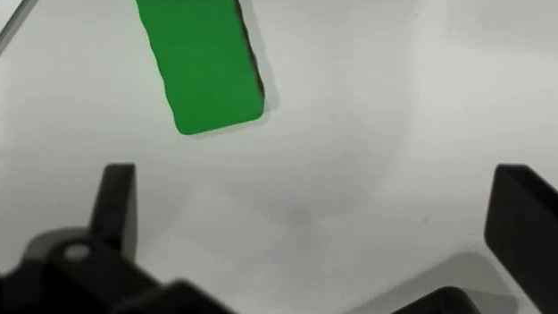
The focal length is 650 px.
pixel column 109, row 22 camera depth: 0.389 m
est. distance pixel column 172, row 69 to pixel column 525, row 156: 0.224 m
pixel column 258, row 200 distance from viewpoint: 0.438 m
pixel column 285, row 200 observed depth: 0.438 m
